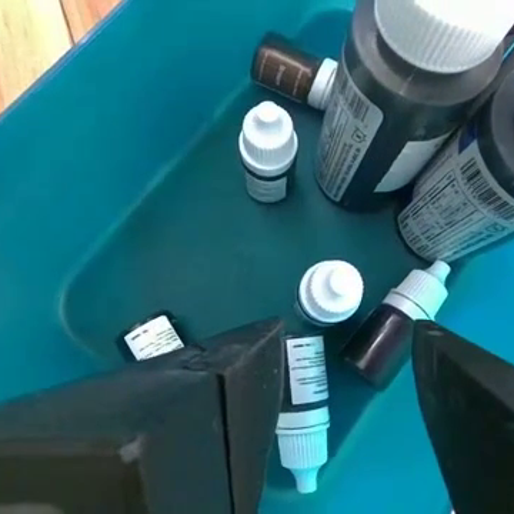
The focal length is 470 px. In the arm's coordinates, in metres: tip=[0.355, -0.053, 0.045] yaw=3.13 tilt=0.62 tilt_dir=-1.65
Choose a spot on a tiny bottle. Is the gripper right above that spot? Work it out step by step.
Tiny bottle: at (290, 72)
Spot straight below the gripper: (334, 350)
Gap right in the image: about -0.016 m
Gap up in the image: about 0.095 m
Image right, in the arm's axes = (cos(yaw), sin(yaw)) = (cos(3.13), sin(3.13)) = (-1.000, 0.012)
Image up, in the arm's axes = (-sin(yaw), cos(yaw)) = (-0.012, -1.000)
Move = gap right * image right + gap up * image up = -0.016 * (-1.000, 0.012) + 0.095 * (-0.012, -1.000) = (0.015, -0.095) m
Goal = tip + move = (0.355, -0.053) + (0.015, -0.095) = (0.370, -0.148) m
Distance to move = sqrt(0.015^2 + (-0.095)^2) = 0.096 m
Lined up (within 0.02 m)? 0.096 >= 0.02, so no
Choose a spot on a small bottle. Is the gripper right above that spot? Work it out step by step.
Small bottle: at (379, 347)
Spot straight below the gripper: (334, 350)
Gap right in the image: about 0.013 m
Gap up in the image: about 0.000 m
Image right, in the arm's axes = (cos(yaw), sin(yaw)) = (cos(3.13), sin(3.13)) = (-1.000, 0.012)
Image up, in the arm's axes = (-sin(yaw), cos(yaw)) = (-0.012, -1.000)
Move = gap right * image right + gap up * image up = 0.013 * (-1.000, 0.012) + 0.000 * (-0.012, -1.000) = (-0.013, 0.000) m
Goal = tip + move = (0.355, -0.053) + (-0.013, 0.000) = (0.342, -0.053) m
Distance to move = sqrt((-0.013)^2 + 0.000^2) = 0.013 m
Lined up (within 0.02 m)? 0.013 < 0.02, so yes
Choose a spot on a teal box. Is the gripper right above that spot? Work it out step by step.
Teal box: at (87, 223)
Spot straight below the gripper: (334, 350)
Gap right in the image: about -0.080 m
Gap up in the image: about 0.039 m
Image right, in the arm's axes = (cos(yaw), sin(yaw)) = (cos(3.13), sin(3.13)) = (-1.000, 0.012)
Image up, in the arm's axes = (-sin(yaw), cos(yaw)) = (-0.012, -1.000)
Move = gap right * image right + gap up * image up = -0.080 * (-1.000, 0.012) + 0.039 * (-0.012, -1.000) = (0.080, -0.040) m
Goal = tip + move = (0.355, -0.053) + (0.080, -0.040) = (0.435, -0.093) m
Distance to move = sqrt(0.080^2 + (-0.040)^2) = 0.089 m
Lined up (within 0.02 m)? 0.089 >= 0.02, so no
